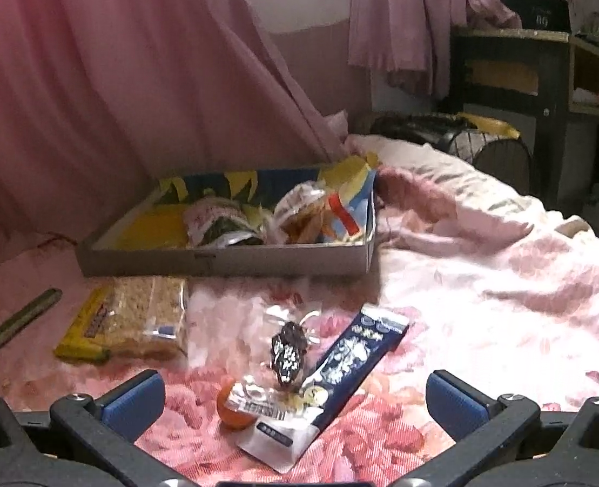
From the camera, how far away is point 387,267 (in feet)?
1.41

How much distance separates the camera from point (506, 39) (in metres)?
0.70

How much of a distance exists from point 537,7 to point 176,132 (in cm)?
86.6

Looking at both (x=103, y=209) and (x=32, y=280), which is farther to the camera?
(x=103, y=209)

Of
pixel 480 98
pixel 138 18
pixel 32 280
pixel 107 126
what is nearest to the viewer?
pixel 32 280

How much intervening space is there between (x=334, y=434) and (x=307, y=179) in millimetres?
434

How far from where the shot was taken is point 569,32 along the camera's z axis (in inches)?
28.82

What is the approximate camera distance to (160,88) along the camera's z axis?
0.58 metres

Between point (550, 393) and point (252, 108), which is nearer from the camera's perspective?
point (550, 393)

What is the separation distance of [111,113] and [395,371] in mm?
546

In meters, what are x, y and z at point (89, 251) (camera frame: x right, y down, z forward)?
(-0.254, 0.005, 0.444)

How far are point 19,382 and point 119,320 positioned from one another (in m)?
0.12

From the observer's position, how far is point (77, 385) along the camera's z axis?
0.28m

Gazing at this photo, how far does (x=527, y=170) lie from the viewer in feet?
2.12

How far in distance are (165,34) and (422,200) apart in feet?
1.52

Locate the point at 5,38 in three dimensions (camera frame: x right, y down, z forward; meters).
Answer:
(-0.466, -0.343, 0.456)

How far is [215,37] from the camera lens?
0.54 m

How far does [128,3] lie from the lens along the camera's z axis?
1.648ft

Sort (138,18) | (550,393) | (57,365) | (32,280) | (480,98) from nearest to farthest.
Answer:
(550,393), (57,365), (32,280), (138,18), (480,98)

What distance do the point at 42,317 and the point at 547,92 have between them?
912 mm

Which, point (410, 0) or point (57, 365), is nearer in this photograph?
point (57, 365)

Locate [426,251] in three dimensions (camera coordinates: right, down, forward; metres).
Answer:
(0.144, 0.007, 0.445)

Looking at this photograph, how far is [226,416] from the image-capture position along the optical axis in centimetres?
24.7
